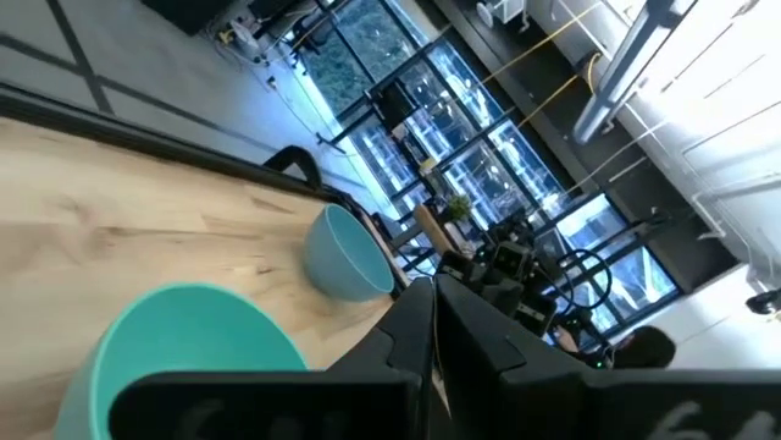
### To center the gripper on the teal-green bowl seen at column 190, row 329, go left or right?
left

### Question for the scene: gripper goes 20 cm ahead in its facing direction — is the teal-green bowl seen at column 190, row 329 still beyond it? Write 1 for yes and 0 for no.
0

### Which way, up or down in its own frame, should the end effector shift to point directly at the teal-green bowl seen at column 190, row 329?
down

